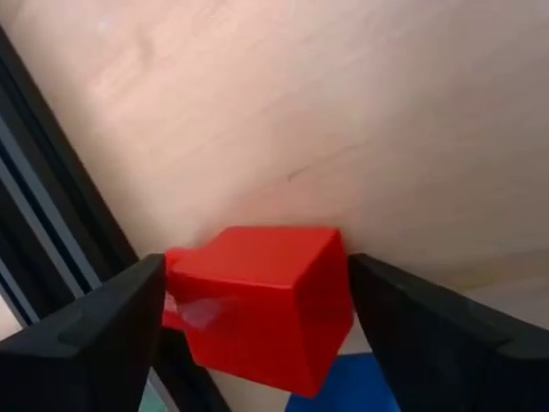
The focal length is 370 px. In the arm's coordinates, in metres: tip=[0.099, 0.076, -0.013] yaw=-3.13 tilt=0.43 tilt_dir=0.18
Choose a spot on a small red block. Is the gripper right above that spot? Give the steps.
Small red block: at (261, 303)
Spot straight below the gripper: (256, 274)
Error right in the picture ≈ 0.009 m
Error up in the picture ≈ 0.010 m (measured parallel to the ground, though from here the point appears below the landing spot)
Picture right, in the arm's axes = (cos(yaw), sin(yaw)) = (cos(-3.13), sin(-3.13)) = (-1.000, -0.012)
Picture up, in the arm's axes = (-sin(yaw), cos(yaw)) = (0.012, -1.000)
Move = error right × picture right + error up × picture up = 0.009 × (-1.000, -0.012) + 0.010 × (0.012, -1.000) = (-0.009, -0.010) m
Target = tip + move = (0.099, 0.076) + (-0.009, -0.010) = (0.090, 0.066) m
Distance to move = √((-0.009)² + (-0.010)²) = 0.013 m
Lined up (within 0.02 m)? 0.013 < 0.02, so yes
